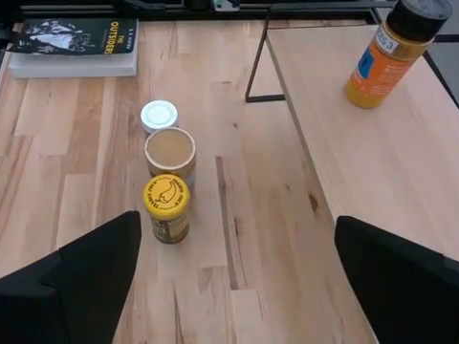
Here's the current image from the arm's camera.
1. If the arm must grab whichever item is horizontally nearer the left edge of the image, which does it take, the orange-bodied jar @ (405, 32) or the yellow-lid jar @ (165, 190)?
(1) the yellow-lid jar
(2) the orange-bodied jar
1
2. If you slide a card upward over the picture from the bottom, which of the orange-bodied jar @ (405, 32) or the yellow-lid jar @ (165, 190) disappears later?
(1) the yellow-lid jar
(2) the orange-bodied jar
2
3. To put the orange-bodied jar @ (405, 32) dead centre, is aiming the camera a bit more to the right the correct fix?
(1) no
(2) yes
2
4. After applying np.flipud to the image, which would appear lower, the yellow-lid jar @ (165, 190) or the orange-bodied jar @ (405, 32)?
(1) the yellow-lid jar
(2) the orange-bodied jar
2
